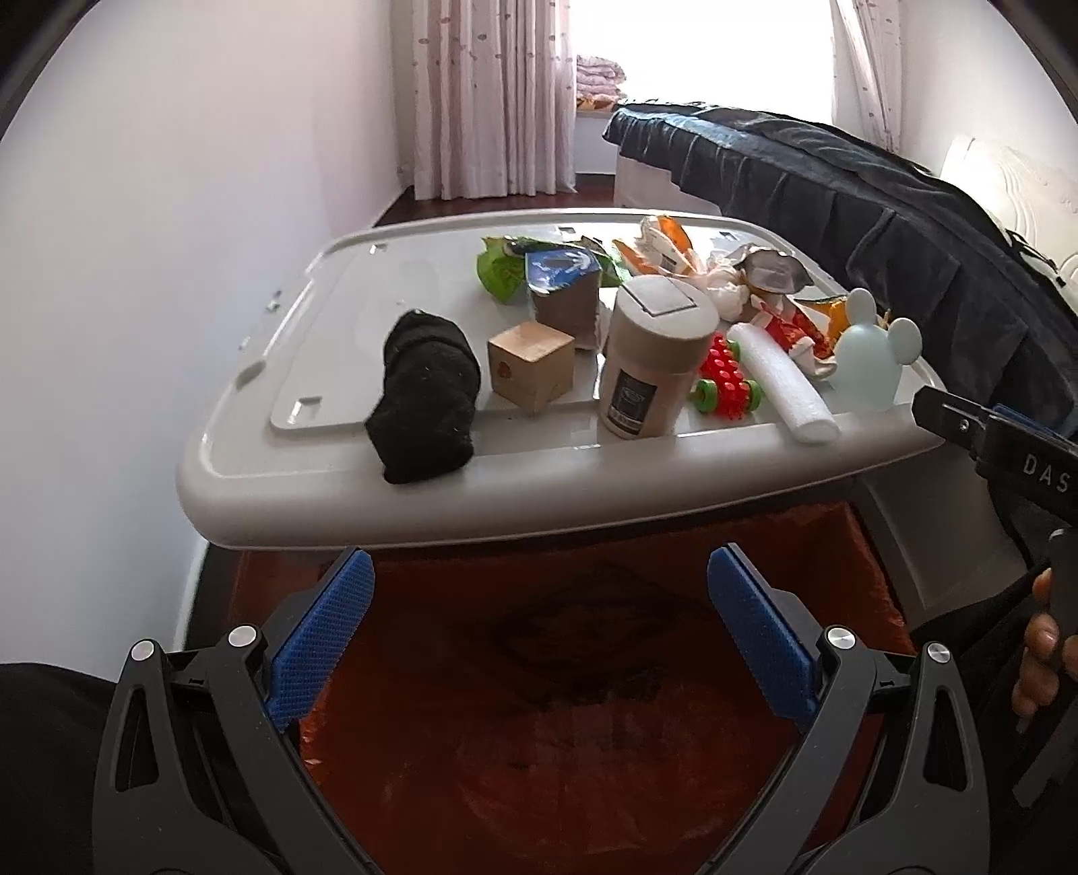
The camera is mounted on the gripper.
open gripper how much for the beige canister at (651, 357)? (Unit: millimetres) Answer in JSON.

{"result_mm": 44}

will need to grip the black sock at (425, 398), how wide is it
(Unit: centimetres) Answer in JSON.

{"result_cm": 4.6}

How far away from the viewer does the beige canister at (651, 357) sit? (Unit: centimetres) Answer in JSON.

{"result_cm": 17.1}

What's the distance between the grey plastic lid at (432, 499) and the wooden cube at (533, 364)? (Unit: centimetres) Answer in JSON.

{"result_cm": 8.4}

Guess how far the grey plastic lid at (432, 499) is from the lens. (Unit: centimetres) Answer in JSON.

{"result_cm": 18.9}

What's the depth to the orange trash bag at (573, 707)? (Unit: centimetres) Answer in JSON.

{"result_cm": 39.5}

